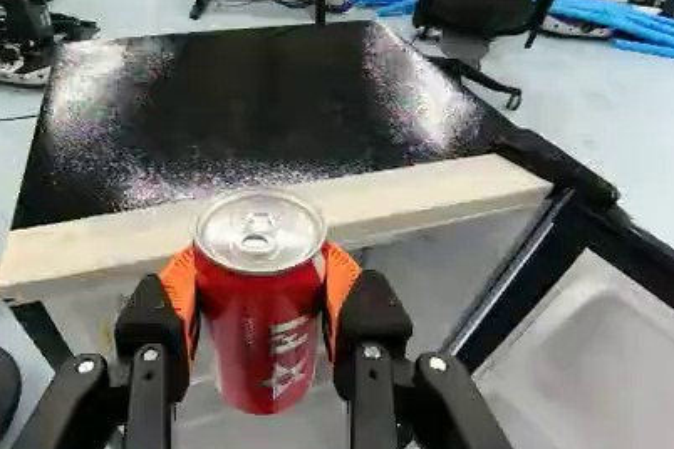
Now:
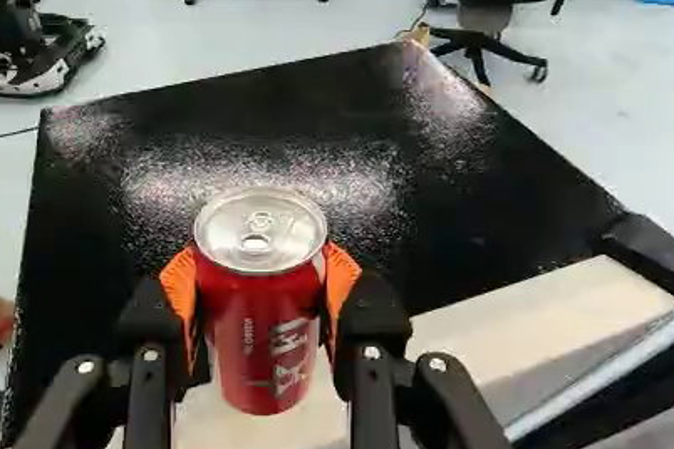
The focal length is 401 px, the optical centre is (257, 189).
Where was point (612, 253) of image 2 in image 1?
[498, 152]
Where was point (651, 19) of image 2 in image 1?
[622, 63]
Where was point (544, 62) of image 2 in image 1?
[518, 92]
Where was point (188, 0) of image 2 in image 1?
[193, 15]
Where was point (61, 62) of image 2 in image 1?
hidden
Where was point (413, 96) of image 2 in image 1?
[366, 55]
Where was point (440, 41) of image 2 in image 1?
hidden
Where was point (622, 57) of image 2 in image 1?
[592, 94]
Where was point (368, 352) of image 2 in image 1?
on the gripper
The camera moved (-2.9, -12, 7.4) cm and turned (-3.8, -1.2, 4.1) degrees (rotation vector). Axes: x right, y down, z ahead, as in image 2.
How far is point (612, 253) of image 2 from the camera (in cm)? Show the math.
Match in image 1: (498, 152)
Lens distortion: small
With the camera's turn undone = (498, 152) rotated by (3.8, 1.2, -4.1) degrees = (508, 106)
Parallax in y = 106 - 253 = -147 px
Pixels from centre = 106 - 189 = -83 px
Depth = (focal length · move down - pixels from centre · move ahead) / parallax = (401 · (-12) - (-83) · 7.4) / (-147) = (-4812 - (-614.2)) / (-147) = -4197.8 / (-147) = 28.6 cm
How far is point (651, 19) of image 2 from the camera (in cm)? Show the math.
Match in image 1: (622, 63)
Lens distortion: too large to triangulate
Estimated depth ≈ 224.8 cm
